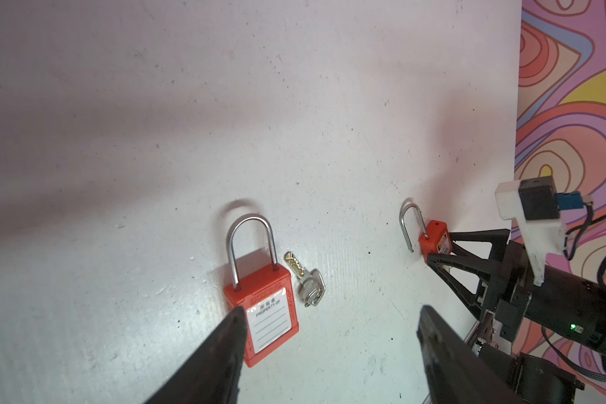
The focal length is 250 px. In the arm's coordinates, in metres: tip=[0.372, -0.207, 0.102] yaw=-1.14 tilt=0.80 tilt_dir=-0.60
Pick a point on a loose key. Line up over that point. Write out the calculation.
Loose key: pixel (307, 282)
Where the gripper would land: (236, 254)
Gap right in the picture ≈ 0.054 m
Gap up in the picture ≈ -0.034 m
Picture right, in the arm's axes = (cos(yaw), sin(yaw)) = (cos(-1.14), sin(-1.14)) = (0.418, -0.909)
Picture up, in the arm's axes = (-sin(yaw), cos(yaw)) = (0.909, 0.418)
Move = gap right × picture right + gap up × picture up = 0.054 × (0.418, -0.909) + (-0.034) × (0.909, 0.418) = (-0.008, -0.063) m
Target = tip + move = (0.372, -0.207) + (-0.008, -0.063) = (0.364, -0.270) m
Length of the move = √((-0.008)² + (-0.063)²) = 0.064 m
Lined up before moving (within 0.02 m)? 0.064 ≥ 0.02, so no
